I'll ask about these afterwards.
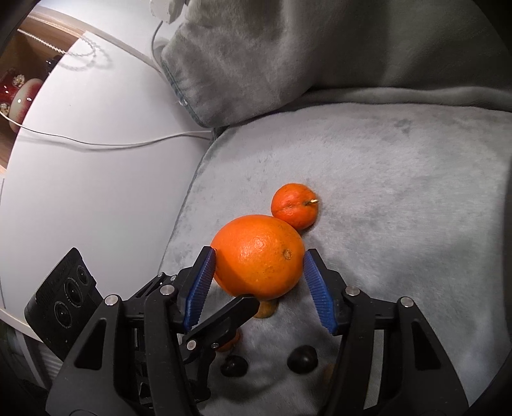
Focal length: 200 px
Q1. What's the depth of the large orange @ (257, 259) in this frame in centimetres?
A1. 11.3 centimetres

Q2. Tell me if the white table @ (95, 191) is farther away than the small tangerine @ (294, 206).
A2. yes

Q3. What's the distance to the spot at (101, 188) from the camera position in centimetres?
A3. 26.1 centimetres

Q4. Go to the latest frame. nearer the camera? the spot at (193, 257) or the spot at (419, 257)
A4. the spot at (419, 257)

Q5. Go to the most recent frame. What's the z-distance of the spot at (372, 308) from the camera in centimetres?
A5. 6.0 centimetres

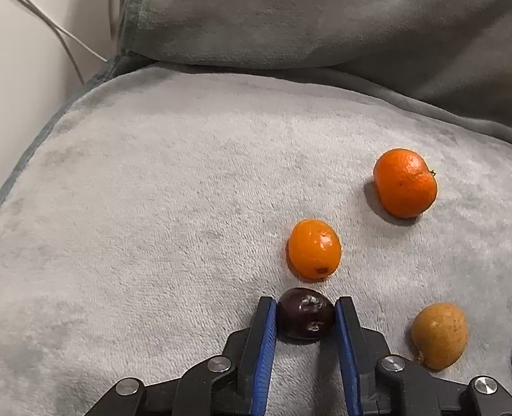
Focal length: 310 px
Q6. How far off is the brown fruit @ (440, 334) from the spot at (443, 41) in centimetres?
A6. 26.5 centimetres

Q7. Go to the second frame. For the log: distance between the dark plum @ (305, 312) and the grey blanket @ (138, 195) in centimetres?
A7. 10.7 centimetres

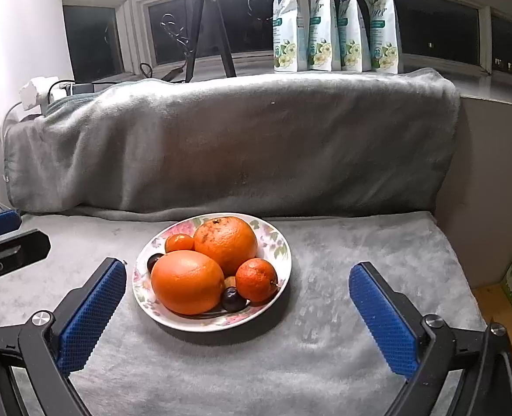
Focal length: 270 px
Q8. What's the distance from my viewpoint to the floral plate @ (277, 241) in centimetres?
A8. 31.5 centimetres

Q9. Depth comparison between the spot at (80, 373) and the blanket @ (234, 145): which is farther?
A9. the blanket @ (234, 145)

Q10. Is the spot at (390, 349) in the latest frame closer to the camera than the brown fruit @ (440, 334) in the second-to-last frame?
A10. yes

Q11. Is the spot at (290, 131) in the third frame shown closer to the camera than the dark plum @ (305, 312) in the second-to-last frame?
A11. no

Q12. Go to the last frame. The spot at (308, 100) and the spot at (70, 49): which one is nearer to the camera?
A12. the spot at (308, 100)

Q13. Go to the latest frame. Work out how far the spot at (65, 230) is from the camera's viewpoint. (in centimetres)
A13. 40.1 centimetres

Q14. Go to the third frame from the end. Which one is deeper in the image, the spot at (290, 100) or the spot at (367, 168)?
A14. the spot at (290, 100)

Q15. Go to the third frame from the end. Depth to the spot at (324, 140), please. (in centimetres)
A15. 19.3 centimetres

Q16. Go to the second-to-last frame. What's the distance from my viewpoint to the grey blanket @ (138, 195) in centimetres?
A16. 15.8 centimetres

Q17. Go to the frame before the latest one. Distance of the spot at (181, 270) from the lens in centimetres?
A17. 13.1 centimetres

